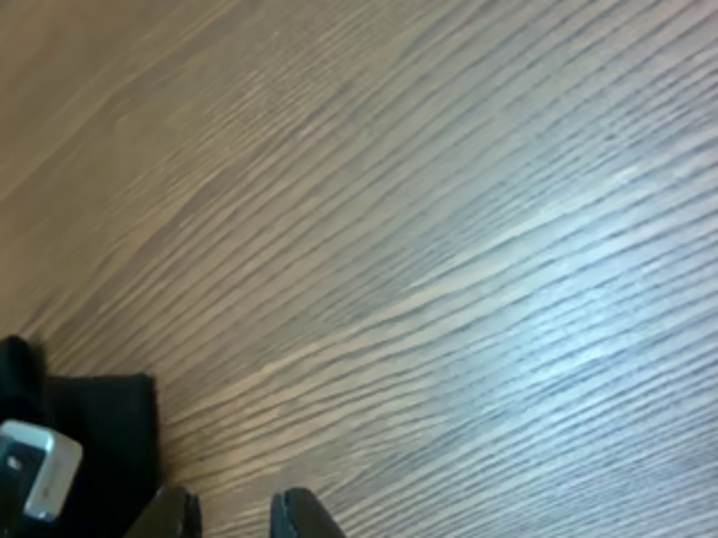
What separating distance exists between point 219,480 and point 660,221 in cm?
26.7

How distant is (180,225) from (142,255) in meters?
0.036

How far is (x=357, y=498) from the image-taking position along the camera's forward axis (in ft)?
1.281

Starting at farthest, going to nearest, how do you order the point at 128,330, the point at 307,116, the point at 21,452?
the point at 128,330 → the point at 307,116 → the point at 21,452

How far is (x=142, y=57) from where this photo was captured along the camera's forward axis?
1.580 ft

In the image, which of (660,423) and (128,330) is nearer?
(660,423)

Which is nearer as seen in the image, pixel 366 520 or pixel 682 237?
pixel 682 237

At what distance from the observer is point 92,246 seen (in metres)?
0.482

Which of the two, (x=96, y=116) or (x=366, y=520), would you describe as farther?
(x=96, y=116)

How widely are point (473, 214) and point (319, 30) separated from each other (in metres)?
0.143

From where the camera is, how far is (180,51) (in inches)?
18.41

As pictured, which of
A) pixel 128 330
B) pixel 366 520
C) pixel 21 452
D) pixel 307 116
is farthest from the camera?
pixel 128 330

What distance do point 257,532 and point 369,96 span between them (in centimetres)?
25.0

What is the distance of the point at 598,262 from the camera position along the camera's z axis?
356 mm

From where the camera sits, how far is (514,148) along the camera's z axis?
1.233ft

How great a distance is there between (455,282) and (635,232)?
8.3 centimetres

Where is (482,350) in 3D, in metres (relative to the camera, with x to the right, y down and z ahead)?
(0.058, 0.039, 0.372)

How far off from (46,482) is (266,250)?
173 millimetres

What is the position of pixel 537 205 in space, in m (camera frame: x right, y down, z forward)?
(0.082, -0.030, 0.369)

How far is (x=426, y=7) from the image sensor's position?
40.2 centimetres

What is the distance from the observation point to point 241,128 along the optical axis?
442 mm

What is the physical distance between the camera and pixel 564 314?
360 millimetres

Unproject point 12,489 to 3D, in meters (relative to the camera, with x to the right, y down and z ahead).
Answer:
(-0.164, 0.105, 0.328)
